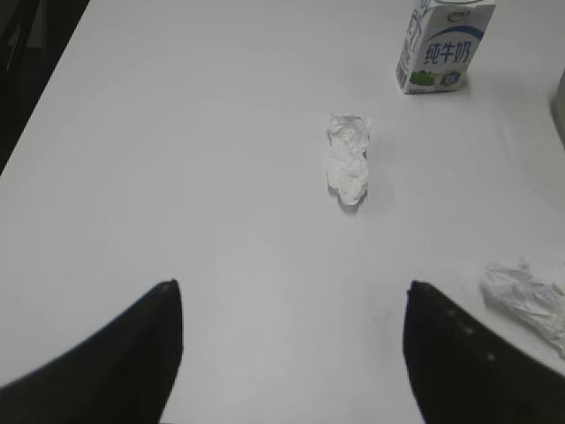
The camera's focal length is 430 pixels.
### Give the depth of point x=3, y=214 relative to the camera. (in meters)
0.393 m

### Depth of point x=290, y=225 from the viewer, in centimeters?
39.7 cm

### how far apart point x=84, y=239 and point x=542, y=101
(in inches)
19.8 in

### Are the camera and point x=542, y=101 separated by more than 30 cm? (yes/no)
yes

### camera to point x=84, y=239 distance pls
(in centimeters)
38.2 cm

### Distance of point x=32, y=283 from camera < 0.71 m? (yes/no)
yes

